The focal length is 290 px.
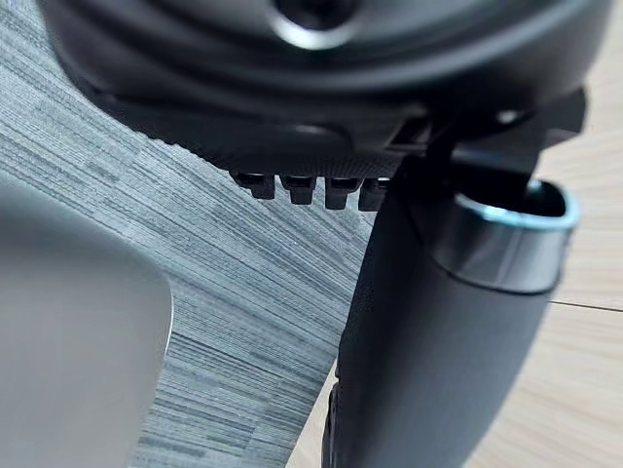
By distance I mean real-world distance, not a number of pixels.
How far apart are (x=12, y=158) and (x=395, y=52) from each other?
0.63m

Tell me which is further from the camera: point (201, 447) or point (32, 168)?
point (201, 447)

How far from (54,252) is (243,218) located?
19.53 inches

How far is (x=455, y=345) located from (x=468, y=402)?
11mm

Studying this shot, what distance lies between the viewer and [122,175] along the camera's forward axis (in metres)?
0.50

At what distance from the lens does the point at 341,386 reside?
0.211ft

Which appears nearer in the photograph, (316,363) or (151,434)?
(151,434)

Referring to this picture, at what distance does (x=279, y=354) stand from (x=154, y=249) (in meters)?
0.34

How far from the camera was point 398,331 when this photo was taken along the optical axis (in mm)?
46

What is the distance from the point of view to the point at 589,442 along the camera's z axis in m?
0.35

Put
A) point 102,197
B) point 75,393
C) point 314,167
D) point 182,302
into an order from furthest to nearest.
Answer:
point 182,302 → point 102,197 → point 75,393 → point 314,167

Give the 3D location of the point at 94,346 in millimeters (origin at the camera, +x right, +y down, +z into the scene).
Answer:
(-100, 42, 128)

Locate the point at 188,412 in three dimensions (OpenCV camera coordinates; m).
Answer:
(-0.266, 0.322, 0.575)

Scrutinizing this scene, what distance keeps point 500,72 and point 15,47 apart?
68.3 cm

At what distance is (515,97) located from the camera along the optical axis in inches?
1.61

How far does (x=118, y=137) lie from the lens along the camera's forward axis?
494 millimetres

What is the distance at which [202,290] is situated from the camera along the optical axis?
0.58 meters

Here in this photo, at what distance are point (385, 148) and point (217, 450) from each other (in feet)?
2.43

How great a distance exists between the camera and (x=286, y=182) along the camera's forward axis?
0.11 metres

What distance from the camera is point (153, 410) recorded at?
1.787 ft

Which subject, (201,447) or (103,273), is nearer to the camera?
(103,273)

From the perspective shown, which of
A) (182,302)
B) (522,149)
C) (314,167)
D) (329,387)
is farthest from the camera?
(329,387)

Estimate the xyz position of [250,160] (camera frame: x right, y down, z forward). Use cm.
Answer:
(-1.7, -2.1, 6.8)
